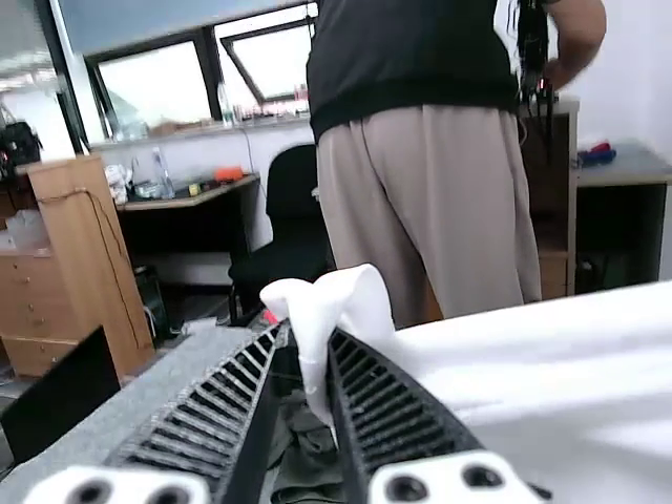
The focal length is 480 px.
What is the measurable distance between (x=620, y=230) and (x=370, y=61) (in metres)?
0.828

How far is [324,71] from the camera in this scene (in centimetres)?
81.6

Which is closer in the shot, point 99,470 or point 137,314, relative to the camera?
point 99,470

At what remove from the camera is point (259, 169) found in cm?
262.7

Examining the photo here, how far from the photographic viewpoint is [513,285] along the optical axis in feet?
2.447

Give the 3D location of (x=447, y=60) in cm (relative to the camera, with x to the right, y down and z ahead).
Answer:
(18.4, -27.6, 70.7)

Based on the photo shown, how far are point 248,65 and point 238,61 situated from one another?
5.9 cm

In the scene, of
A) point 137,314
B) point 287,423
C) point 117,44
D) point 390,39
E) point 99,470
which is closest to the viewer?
point 99,470

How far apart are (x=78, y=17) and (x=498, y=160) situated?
2909 mm

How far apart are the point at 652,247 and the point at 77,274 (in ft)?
6.815

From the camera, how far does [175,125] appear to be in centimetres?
277.3

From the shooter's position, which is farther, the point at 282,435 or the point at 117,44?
the point at 117,44

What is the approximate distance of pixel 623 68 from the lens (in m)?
1.343

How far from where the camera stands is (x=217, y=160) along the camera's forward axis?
2701 millimetres

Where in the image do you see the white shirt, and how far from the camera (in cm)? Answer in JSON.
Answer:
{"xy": [314, 315], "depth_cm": 13.3}

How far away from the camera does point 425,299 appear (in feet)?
2.787

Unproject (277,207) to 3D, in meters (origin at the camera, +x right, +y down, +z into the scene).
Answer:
(-0.241, -0.212, 2.532)

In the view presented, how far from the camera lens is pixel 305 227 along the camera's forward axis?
98.21 inches
